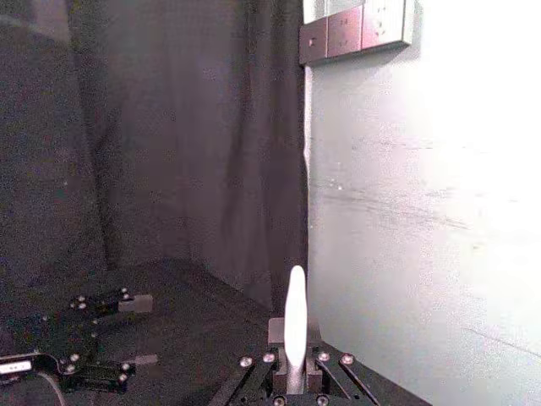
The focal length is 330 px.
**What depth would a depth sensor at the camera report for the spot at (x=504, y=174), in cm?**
55.0 centimetres

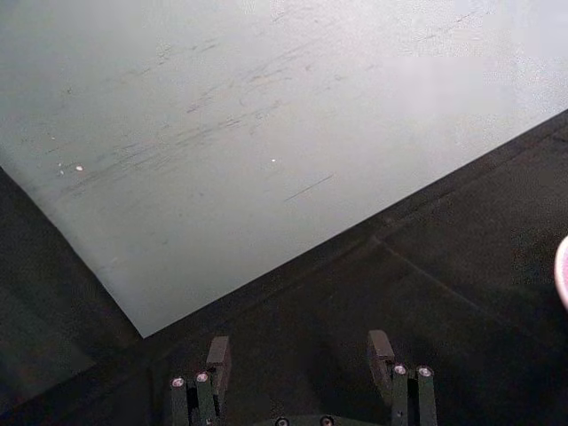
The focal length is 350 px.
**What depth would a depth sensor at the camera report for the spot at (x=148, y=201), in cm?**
65.8 centimetres

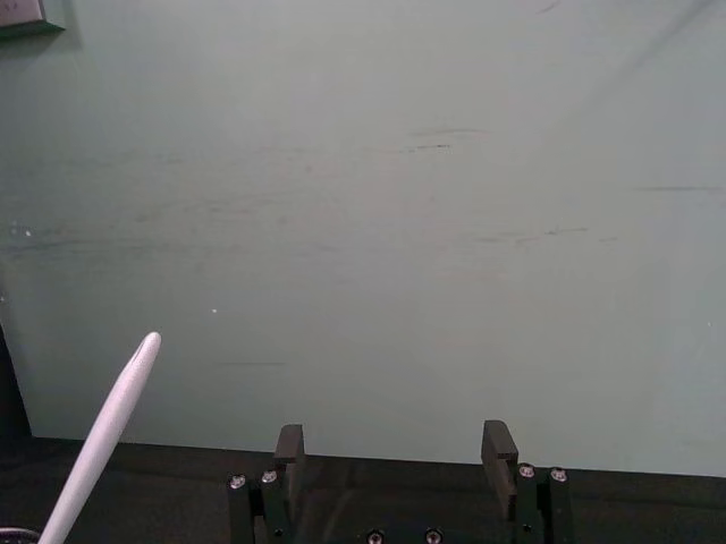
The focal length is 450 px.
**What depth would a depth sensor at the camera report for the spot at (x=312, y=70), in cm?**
61.0 centimetres

